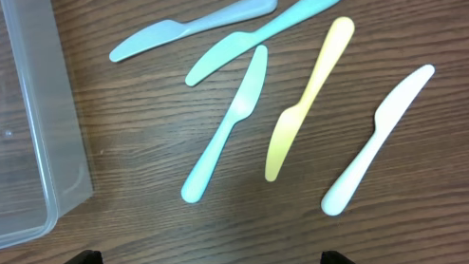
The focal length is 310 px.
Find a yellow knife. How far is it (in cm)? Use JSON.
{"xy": [293, 115], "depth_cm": 30.2}
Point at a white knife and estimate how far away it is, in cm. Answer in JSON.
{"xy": [394, 105], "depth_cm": 29.7}
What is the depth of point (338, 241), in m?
0.315
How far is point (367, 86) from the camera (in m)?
0.302
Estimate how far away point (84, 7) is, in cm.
31.6
